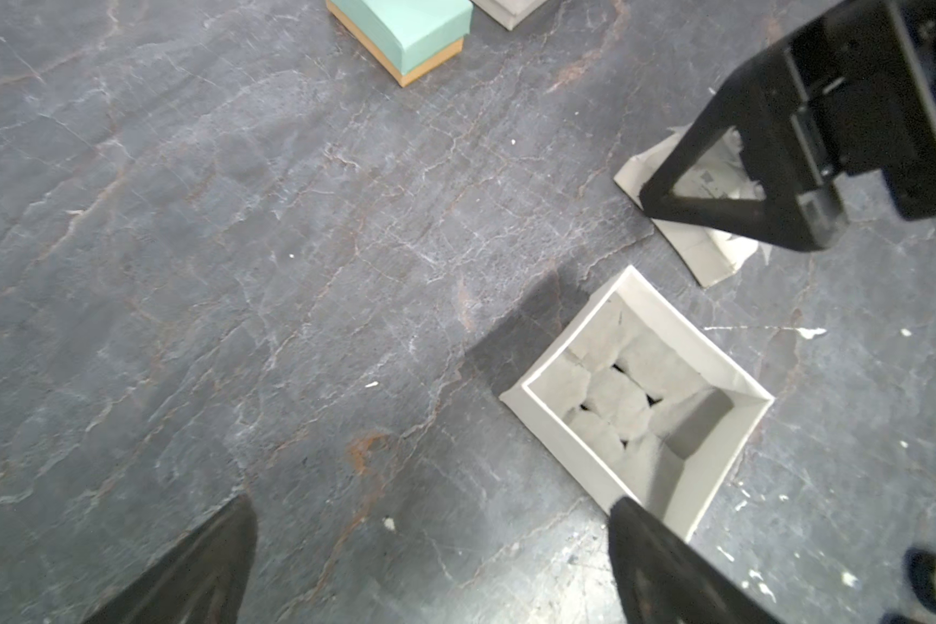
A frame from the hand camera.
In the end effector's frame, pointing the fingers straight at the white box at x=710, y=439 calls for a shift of 12.0cm right and 3.5cm down.
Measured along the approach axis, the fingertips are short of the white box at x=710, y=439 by 5.4cm.
